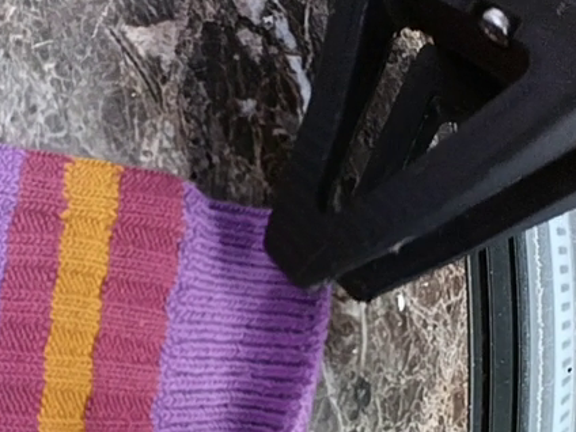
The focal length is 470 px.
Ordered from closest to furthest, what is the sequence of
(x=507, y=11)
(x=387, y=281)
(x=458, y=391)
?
(x=507, y=11)
(x=387, y=281)
(x=458, y=391)

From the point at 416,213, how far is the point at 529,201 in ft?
0.143

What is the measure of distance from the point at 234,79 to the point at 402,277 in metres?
0.068

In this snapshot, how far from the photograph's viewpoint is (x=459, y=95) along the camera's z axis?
0.123 metres

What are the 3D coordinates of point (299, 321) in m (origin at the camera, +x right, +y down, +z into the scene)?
(0.003, 0.024, 0.106)

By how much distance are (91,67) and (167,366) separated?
68 millimetres

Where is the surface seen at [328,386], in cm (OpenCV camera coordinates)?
(1.1, 4.8, 12.4)

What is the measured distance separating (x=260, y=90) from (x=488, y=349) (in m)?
0.143

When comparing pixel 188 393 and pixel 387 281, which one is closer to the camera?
pixel 188 393

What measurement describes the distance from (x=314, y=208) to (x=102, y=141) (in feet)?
0.158

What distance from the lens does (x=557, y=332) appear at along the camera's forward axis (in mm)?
221

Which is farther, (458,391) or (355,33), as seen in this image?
(458,391)

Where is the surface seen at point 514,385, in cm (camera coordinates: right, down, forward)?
(10.7, 7.9, 19.3)

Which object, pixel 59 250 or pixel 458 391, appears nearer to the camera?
pixel 59 250

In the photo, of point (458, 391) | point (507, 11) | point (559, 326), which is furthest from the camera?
point (559, 326)

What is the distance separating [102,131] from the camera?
3.78 inches

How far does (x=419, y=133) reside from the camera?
12.7 cm

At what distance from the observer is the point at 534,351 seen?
8.01 inches

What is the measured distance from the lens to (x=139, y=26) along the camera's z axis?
104mm

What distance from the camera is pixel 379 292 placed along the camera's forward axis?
0.119 metres

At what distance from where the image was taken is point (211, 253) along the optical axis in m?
0.100

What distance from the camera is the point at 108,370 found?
82 mm

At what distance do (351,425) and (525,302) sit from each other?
4.94 inches
